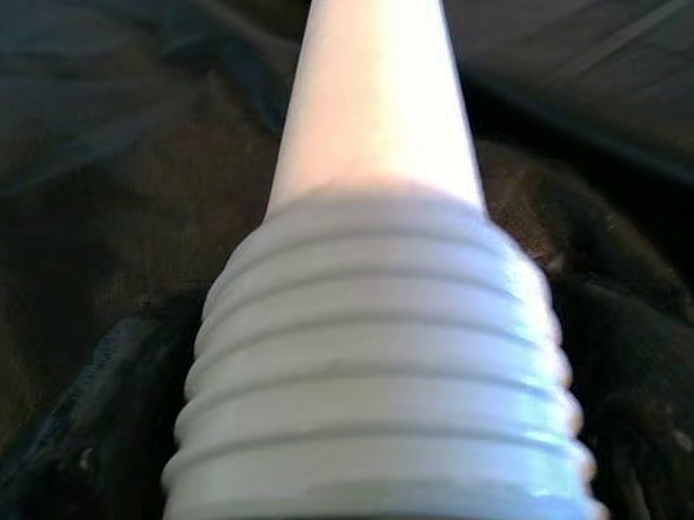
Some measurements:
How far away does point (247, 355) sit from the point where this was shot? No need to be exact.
0.06 m

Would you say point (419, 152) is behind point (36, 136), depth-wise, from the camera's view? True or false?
false

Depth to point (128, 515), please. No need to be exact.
0.06 m

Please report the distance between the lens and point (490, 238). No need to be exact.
0.07 m

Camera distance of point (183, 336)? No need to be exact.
0.07 m

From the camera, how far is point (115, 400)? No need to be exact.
0.06 m

